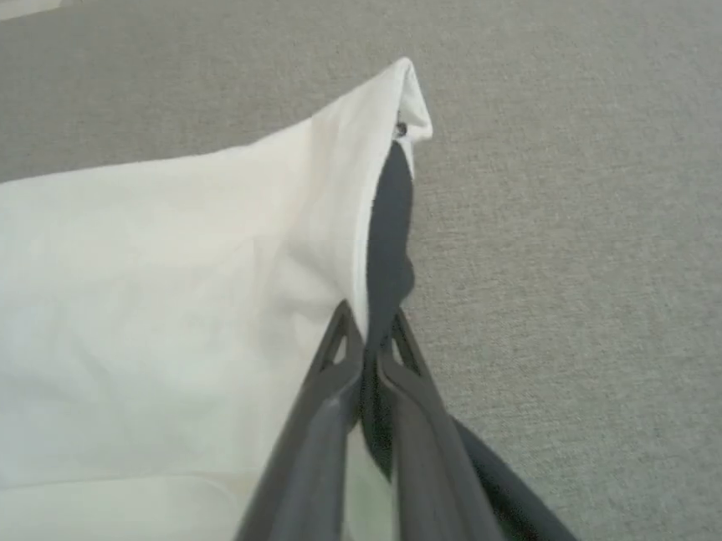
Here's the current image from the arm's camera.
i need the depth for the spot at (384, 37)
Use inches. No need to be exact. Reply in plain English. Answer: The estimated depth of the spot at (384, 37) from the camera is 9 in.
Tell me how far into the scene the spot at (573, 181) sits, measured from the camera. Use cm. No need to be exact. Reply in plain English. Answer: The depth of the spot at (573, 181) is 18 cm.
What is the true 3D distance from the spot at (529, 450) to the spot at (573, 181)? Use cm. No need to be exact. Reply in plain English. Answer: The spot at (529, 450) and the spot at (573, 181) sit about 11 cm from each other.
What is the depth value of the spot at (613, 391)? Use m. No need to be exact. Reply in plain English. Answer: In this image, the depth of the spot at (613, 391) is roughly 0.14 m.
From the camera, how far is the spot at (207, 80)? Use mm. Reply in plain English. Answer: The distance between the lens and the spot at (207, 80) is 226 mm.
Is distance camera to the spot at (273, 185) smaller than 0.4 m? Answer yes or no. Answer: Yes
